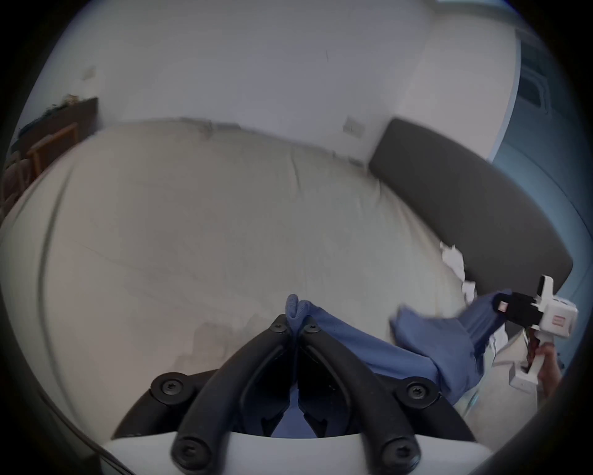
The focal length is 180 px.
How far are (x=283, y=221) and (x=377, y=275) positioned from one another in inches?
9.21

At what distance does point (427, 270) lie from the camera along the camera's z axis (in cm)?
45.0

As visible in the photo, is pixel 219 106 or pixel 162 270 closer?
pixel 162 270

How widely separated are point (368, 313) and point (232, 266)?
0.779 ft

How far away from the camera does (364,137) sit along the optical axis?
1156mm

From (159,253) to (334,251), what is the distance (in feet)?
1.045

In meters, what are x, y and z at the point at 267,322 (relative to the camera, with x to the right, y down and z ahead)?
(-0.037, 0.109, 0.209)

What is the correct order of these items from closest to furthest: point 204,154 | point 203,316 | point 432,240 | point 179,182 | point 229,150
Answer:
point 203,316, point 179,182, point 204,154, point 229,150, point 432,240

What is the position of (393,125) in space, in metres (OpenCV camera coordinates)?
(0.719, -0.836, 1.003)

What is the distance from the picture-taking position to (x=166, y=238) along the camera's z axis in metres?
0.234

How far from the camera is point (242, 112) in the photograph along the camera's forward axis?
898 mm

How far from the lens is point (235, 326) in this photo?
0.190 metres

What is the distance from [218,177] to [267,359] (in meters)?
0.444

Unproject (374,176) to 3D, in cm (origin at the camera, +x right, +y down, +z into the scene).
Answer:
(53.4, -42.3, 108.1)

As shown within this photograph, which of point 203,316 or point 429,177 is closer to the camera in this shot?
point 203,316

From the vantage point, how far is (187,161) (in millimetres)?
417

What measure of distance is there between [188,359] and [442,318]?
20.60 inches

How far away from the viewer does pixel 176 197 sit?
0.303 meters

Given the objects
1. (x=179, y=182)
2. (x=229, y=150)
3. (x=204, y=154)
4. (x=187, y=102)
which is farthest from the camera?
(x=187, y=102)

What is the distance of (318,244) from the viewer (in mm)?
356

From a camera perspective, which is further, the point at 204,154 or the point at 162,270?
the point at 204,154

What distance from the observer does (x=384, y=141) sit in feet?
3.619

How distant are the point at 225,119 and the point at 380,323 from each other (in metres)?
1.265
